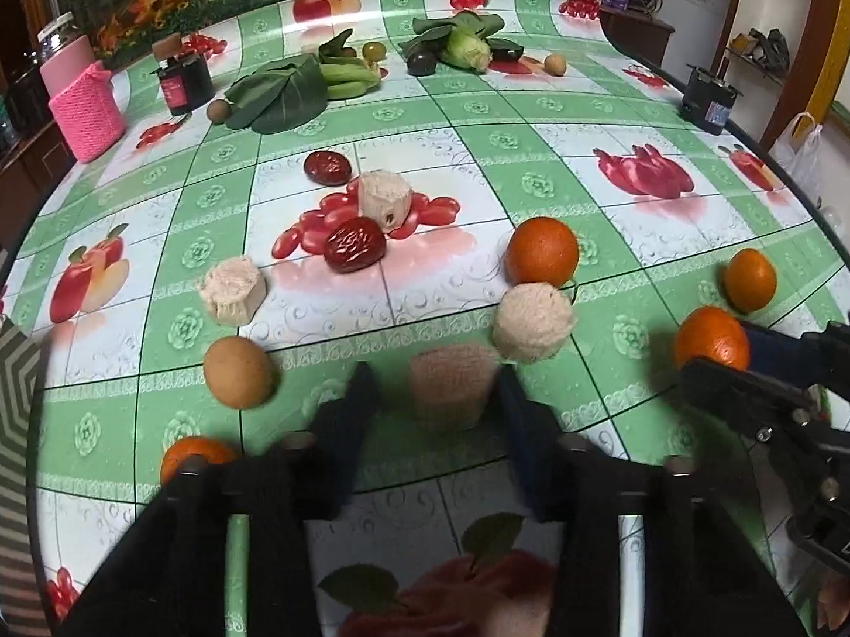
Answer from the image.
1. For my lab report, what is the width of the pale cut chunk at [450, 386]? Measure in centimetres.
That'd be about 2.7 cm.
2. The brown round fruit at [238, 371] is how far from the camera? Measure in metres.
Roughly 0.108 m.
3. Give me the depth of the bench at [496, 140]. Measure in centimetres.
22.4 cm, roughly.
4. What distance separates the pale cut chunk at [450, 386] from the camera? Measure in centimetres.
Depth: 10.9 cm.
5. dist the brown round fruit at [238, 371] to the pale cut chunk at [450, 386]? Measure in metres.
About 0.072 m.
